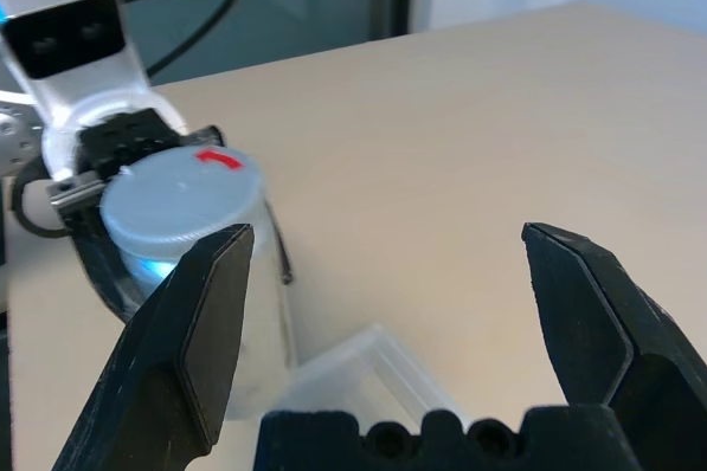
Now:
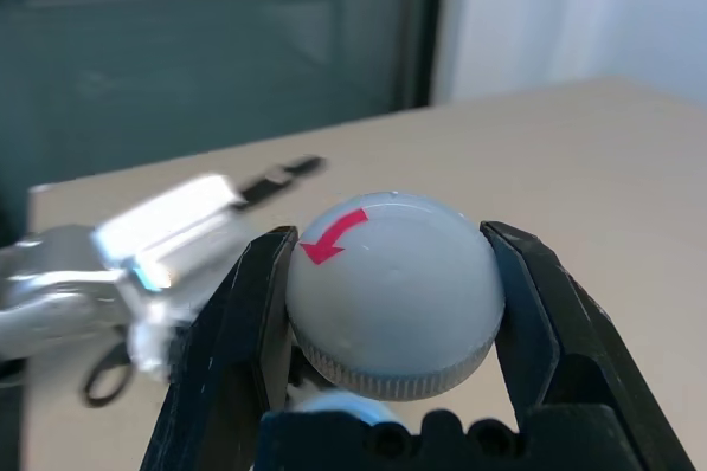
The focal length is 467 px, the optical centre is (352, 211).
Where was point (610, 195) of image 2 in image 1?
[571, 100]
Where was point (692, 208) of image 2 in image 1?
[650, 107]
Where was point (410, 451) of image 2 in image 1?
on the gripper
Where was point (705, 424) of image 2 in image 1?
[642, 280]
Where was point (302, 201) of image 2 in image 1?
[265, 119]
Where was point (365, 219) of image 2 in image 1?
moved
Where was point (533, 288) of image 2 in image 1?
on the gripper
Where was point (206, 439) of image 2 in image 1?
on the gripper
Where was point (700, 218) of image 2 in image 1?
[657, 115]
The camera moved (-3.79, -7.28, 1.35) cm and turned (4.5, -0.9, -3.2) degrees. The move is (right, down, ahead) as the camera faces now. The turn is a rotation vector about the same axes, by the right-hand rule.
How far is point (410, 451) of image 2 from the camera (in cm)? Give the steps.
Match in image 1: it moves with the camera, so can't triangulate
Estimated depth ≈ 6.2 cm
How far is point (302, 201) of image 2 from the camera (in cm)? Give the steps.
Match in image 1: (265, 119)
Lens distortion: small
With the camera's turn undone = (265, 119) rotated by (-4.5, 0.9, 3.2) degrees = (278, 152)
Disparity in y = 152 - 201 = -49 px
Pixels from centre = 152 - 211 = -59 px
Depth = (focal length * move down - pixels from centre * move ahead) / disparity = (467 * (-7.28) - (-59) * 1.35) / (-49) = (-3399.76 - (-79.65)) / (-49) = -3320.11 / (-49) = 67.8 cm
